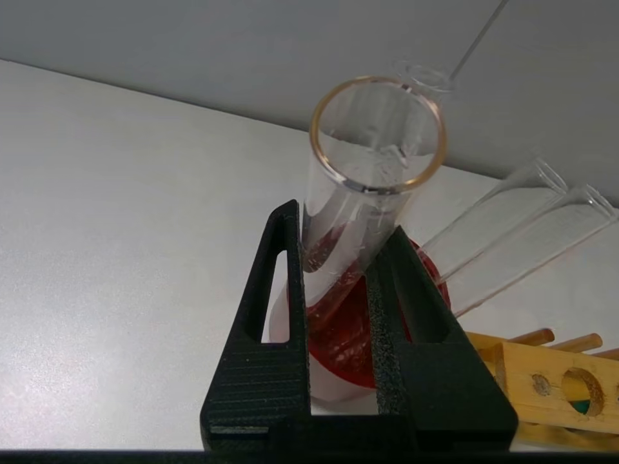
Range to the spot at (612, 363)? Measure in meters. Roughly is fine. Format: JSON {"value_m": 0.21}
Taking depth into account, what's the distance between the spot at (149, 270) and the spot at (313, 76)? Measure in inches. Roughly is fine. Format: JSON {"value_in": 7}
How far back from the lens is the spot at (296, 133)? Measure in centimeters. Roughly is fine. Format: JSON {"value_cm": 36}
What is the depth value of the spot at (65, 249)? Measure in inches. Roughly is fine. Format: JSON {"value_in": 10}
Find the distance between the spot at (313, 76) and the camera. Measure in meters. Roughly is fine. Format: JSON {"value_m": 0.32}
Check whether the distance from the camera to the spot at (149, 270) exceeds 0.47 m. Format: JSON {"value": false}
